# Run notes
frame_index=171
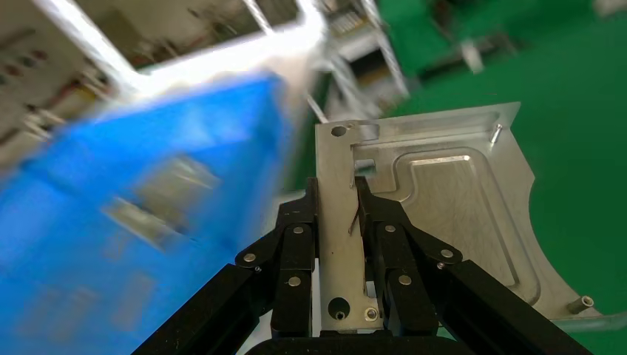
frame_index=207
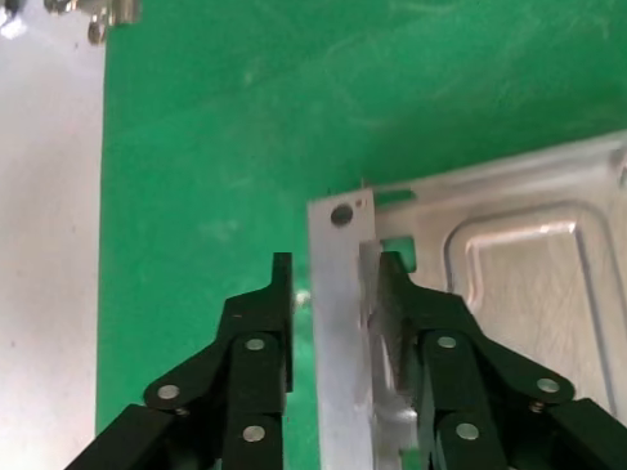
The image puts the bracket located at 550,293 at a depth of 179 millimetres.
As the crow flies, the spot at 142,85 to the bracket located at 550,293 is 220 millimetres.
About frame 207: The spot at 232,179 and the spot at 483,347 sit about 154 millimetres from each other.
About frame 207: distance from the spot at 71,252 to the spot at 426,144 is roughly 331 millimetres
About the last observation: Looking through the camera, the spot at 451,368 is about 111 millimetres away.
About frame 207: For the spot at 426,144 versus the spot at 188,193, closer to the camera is the spot at 426,144.
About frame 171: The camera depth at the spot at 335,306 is 123 millimetres.
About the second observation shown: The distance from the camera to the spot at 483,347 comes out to 120 millimetres.
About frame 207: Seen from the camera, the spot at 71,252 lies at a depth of 441 millimetres.
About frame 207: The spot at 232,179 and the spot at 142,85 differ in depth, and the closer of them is the spot at 232,179.
